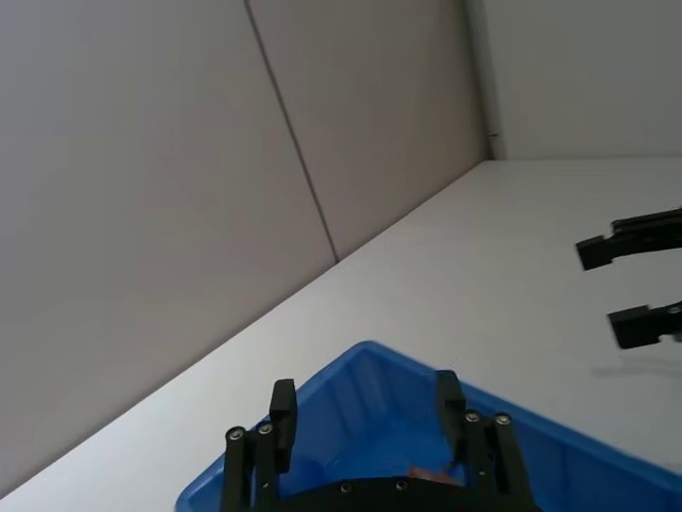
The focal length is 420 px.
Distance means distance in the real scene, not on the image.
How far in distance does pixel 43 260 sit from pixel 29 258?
0.011 m

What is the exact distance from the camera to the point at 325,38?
0.575 metres

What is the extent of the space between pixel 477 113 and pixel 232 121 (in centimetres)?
52.1

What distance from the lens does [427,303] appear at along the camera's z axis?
1.568ft

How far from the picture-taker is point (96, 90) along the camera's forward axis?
16.19 inches

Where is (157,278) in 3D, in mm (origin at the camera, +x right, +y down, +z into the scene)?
(-208, 33, 470)

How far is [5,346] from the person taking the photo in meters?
0.383

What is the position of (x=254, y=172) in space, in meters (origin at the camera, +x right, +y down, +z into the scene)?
(-0.113, -0.099, 0.535)

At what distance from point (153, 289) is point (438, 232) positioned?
15.64 inches

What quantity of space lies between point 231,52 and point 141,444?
43.6cm

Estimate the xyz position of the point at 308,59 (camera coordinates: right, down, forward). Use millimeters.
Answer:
(-46, -257, 564)

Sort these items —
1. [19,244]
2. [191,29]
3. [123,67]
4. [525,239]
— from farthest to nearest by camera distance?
[525,239]
[191,29]
[123,67]
[19,244]

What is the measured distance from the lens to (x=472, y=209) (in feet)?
2.187

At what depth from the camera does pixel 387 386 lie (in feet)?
1.090

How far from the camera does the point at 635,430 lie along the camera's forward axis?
0.278m

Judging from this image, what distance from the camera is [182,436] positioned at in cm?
39.5

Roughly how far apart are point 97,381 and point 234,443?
37.0cm

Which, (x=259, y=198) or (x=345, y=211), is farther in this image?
(x=345, y=211)

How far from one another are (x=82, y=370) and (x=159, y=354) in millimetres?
77

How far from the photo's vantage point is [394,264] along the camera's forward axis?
0.582 meters

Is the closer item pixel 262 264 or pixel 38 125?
pixel 38 125

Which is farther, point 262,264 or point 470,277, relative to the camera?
point 262,264

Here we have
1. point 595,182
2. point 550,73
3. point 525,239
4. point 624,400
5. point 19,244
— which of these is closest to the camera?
point 624,400
